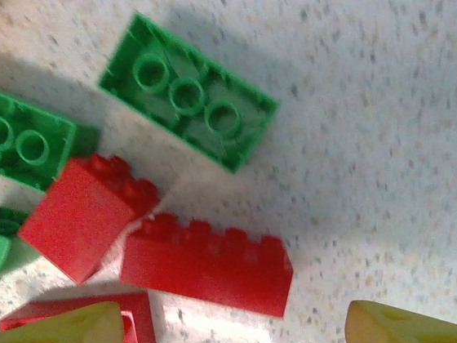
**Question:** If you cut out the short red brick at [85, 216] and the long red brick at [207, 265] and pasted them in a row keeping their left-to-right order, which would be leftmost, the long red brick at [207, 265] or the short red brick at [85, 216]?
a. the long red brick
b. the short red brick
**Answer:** b

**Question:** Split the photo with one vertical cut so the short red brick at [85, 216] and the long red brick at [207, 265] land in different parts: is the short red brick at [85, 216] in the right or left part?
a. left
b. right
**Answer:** a

